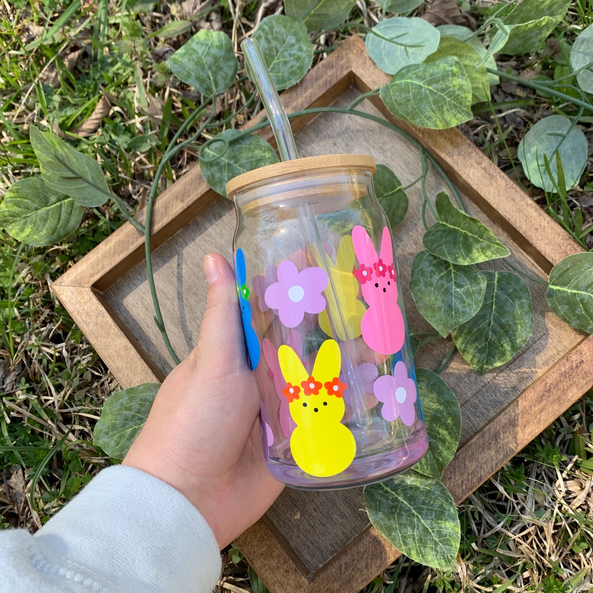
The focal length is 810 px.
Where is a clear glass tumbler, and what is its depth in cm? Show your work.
Position in the image: (326, 322)
Endpoints: (298, 159), (352, 484)
Size in pixels = √((352 - 298)² + (484 - 159)²) = 329 px
True size ≈ 14.7 cm
Distance = focal length · true size / size in pixels = 810 · 14.7 / 329 = 36.2 cm
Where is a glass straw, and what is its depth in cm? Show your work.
Position in the image: (303, 213)
Endpoints: (250, 38), (368, 423)
Size in pixels = √((368 - 250)² + (423 - 38)²) = 403 px
True size ≈ 18.8 cm
Distance = focal length · true size / size in pixels = 810 · 18.8 / 403 = 37.8 cm
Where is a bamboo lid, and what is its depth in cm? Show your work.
Position in the image: (300, 168)
Endpoints: (226, 184), (371, 156)
Size in pixels = √((371 - 226)² + (184 - 156)²) = 148 px
True size ≈ 6.3 cm
Distance = focal length · true size / size in pixels = 810 · 6.3 / 148 = 34.5 cm
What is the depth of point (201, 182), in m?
0.453
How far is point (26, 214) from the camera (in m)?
0.445
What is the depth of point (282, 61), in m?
0.444
